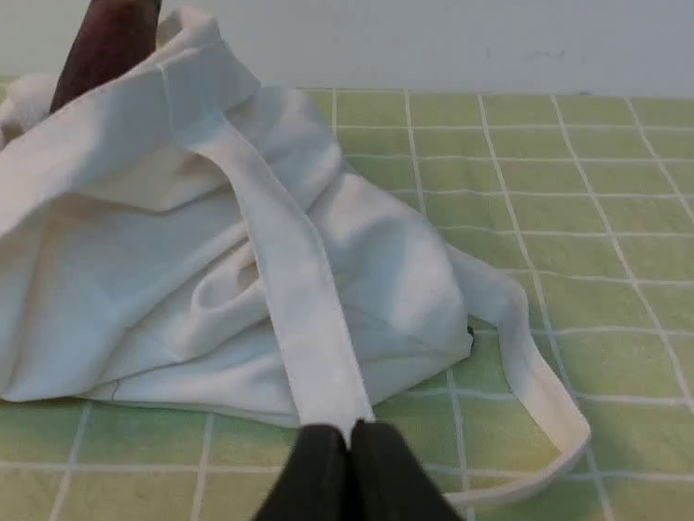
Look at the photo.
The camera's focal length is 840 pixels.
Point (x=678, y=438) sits 34.7cm from the camera.
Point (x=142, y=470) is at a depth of 31.9cm.
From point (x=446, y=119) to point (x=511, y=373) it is 22.3cm.
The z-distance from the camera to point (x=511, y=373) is 36.8cm.
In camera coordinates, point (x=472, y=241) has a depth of 44.7cm.
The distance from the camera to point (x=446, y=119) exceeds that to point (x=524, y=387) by 18.3cm.
